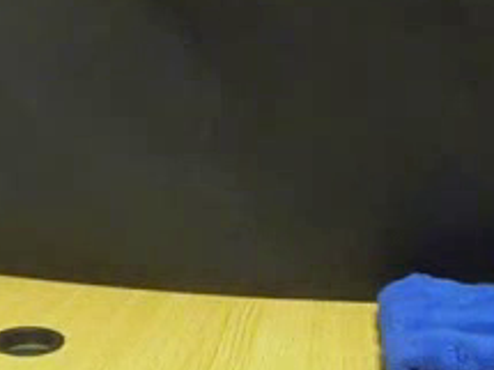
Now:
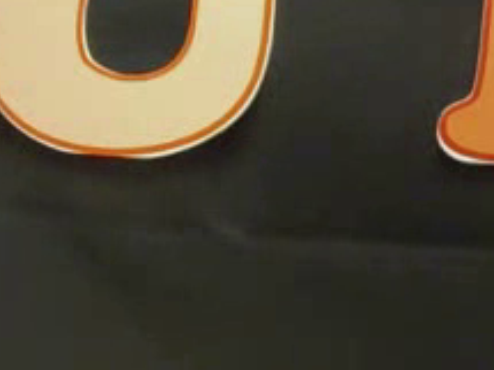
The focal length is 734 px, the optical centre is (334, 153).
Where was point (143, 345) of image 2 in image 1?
[207, 81]
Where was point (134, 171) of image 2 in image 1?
out of view
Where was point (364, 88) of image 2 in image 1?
out of view
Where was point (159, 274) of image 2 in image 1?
out of view
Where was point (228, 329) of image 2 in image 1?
[302, 57]
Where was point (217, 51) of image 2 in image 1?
out of view
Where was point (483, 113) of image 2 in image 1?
out of view
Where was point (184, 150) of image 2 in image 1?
out of view
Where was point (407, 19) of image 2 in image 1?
out of view
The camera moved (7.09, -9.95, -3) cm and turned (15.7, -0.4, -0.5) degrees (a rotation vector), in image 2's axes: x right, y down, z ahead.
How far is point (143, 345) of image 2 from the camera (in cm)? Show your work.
Match in image 1: (207, 81)
Lens distortion: too large to triangulate
Estimated depth ≈ 62.2 cm
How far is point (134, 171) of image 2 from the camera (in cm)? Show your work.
Match in image 1: out of view, so can't triangulate
Estimated depth ≈ 62.4 cm
